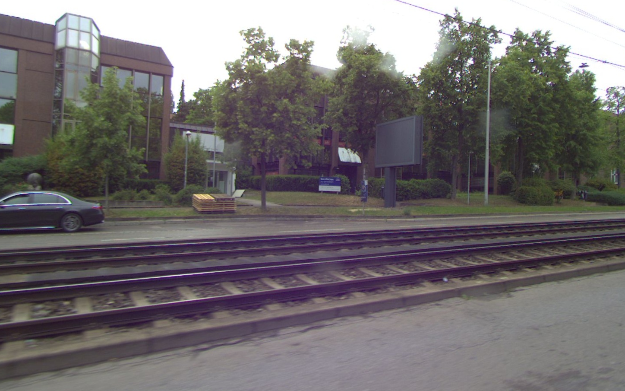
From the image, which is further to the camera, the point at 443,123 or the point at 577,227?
the point at 443,123

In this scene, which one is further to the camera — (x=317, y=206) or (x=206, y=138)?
(x=206, y=138)

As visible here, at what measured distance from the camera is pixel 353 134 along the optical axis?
30813 mm

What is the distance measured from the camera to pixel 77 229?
1526cm

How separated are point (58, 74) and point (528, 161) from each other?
1655 inches

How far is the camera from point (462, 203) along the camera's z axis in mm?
29430

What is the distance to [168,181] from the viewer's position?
30.6 metres

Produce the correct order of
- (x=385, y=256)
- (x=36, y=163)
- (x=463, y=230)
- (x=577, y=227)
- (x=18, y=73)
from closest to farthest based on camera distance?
(x=385, y=256), (x=463, y=230), (x=577, y=227), (x=36, y=163), (x=18, y=73)

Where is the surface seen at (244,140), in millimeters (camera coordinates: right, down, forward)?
(-3551, -2787, 22066)

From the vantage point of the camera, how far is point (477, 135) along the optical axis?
114 feet

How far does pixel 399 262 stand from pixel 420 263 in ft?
1.35

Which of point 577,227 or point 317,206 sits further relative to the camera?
point 317,206

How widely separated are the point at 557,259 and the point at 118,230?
13.3 m

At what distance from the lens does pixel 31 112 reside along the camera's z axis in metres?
27.2

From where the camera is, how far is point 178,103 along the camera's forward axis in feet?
168

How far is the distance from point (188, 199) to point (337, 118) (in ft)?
35.8

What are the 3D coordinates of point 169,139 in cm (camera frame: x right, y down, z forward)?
(-1054, -396, 3079)

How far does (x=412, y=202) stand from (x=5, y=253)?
78.6 ft

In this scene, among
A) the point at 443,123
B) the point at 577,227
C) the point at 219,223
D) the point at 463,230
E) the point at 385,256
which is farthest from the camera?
the point at 443,123

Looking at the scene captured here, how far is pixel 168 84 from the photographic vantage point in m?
32.1

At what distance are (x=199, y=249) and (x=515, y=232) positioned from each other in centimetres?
1014

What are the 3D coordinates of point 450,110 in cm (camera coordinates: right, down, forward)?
(1082, -643, 3377)

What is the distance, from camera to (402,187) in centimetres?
3510
